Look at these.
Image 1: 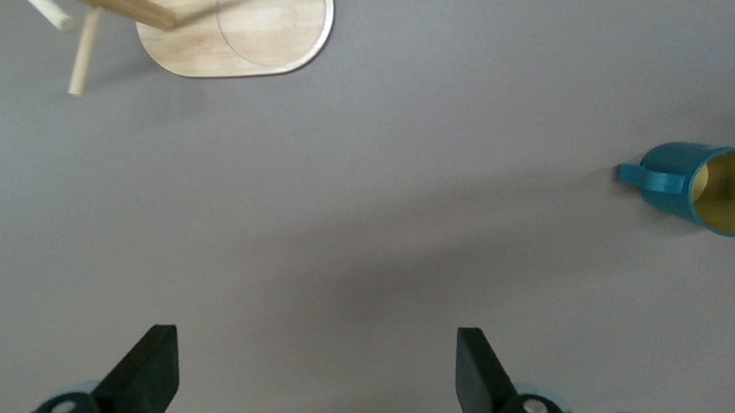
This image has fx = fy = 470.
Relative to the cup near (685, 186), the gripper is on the left.
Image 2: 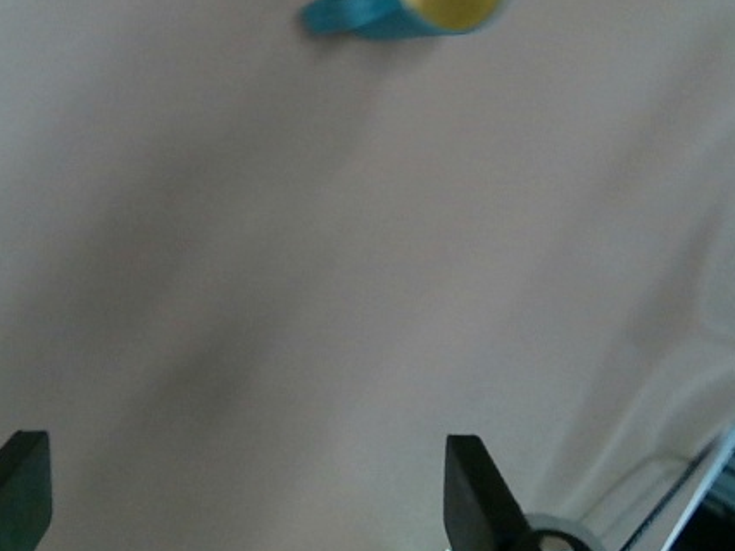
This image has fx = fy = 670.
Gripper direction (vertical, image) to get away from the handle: down.
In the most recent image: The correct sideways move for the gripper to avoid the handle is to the left.
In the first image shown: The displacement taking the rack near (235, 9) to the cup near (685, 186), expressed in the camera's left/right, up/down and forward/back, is 0.424 m to the right, 0.186 m down and 0.086 m back.
